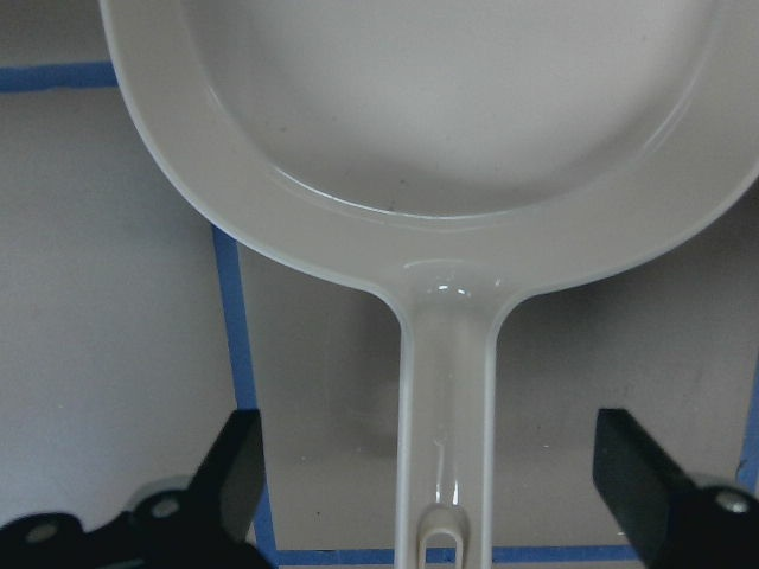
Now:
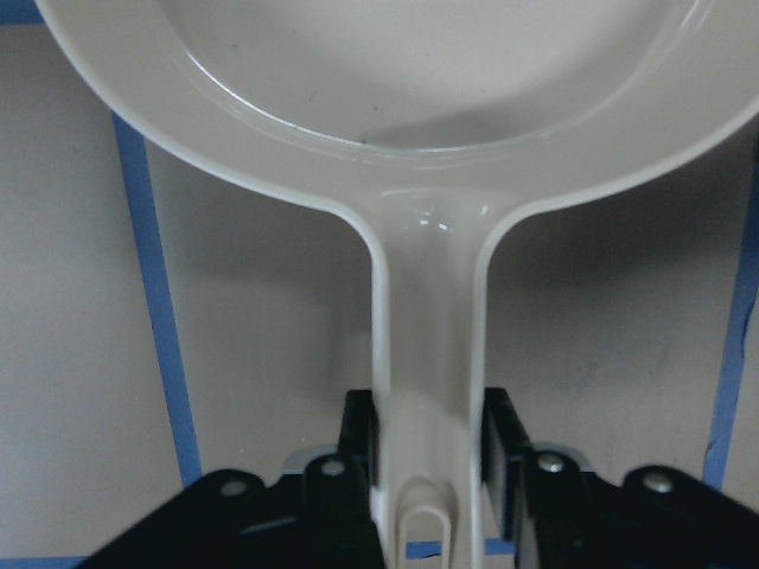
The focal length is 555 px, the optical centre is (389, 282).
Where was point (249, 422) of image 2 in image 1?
[312, 433]
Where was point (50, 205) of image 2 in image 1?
[144, 239]
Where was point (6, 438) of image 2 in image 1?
[96, 442]
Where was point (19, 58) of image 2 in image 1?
[123, 112]
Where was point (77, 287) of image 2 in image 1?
[165, 310]
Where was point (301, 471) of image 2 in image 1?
on the gripper
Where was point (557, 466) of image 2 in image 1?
on the gripper
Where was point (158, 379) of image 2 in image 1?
[232, 393]
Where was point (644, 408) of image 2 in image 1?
[678, 428]
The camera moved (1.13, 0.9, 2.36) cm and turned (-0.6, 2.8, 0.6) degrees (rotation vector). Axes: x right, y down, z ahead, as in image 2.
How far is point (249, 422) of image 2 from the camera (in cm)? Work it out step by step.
Match in image 1: (312, 433)
Lens distortion: small
Corrected for the turn = (312, 433) rotated by (0.6, -2.8, -0.6) degrees = (286, 429)
Shift in x = 286 - 249 = 37 px
Pixels from centre = 286 - 389 = -103 px
Depth = (focal length × move right - pixels from centre × move ahead) / shift = (555 × 1.13 - (-103) × 2.36) / 37 = (627.15 - (-243.08)) / 37 = 870.23 / 37 = 23.5 cm
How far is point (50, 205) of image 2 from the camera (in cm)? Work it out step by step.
Match in image 1: (144, 239)
Lens distortion: small
Corrected for the turn = (144, 239) rotated by (0.6, -2.8, -0.6) degrees = (110, 235)
Shift in x = 110 - 50 = 60 px
Pixels from centre = 110 - 389 = -279 px
Depth = (focal length × move right - pixels from centre × move ahead) / shift = (555 × 1.13 - (-279) × 2.36) / 60 = (627.15 - (-658.44)) / 60 = 1285.59 / 60 = 21.4 cm
